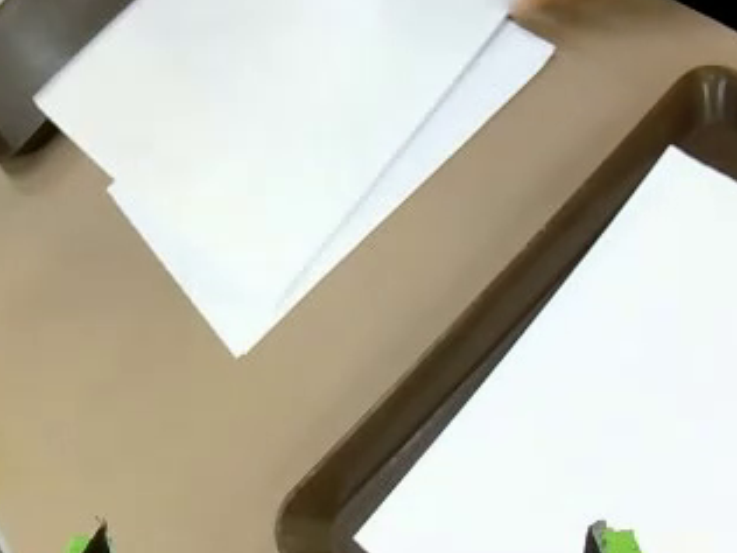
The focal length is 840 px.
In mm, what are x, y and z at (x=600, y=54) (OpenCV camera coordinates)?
(156, -149, 541)

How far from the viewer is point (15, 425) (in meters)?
0.587

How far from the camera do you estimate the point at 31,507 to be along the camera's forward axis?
55.1 cm

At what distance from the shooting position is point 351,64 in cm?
61.7

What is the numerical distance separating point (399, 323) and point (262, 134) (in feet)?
0.648

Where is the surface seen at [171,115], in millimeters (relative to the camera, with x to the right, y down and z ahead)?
(-157, -129, 655)

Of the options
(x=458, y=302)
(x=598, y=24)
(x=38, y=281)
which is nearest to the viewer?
(x=458, y=302)

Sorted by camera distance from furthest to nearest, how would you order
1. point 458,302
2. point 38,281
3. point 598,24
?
point 38,281 → point 598,24 → point 458,302

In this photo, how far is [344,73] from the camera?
24.22 inches

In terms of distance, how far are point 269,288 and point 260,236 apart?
41 millimetres

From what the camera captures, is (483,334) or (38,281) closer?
(483,334)

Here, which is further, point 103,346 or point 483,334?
point 103,346

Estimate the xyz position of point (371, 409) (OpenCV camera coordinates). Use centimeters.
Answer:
(0.2, 7.3, 46.1)

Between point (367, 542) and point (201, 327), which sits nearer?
point (367, 542)

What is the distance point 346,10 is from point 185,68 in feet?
0.453

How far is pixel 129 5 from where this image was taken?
2.463 ft

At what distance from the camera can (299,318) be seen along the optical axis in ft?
1.763

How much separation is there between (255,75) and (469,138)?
0.644ft

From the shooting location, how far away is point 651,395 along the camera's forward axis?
17.04 inches

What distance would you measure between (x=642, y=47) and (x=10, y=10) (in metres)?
0.663

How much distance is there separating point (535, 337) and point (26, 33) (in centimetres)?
62.4

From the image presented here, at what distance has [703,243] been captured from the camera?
1.498 ft

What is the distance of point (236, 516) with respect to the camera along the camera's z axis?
0.493 metres
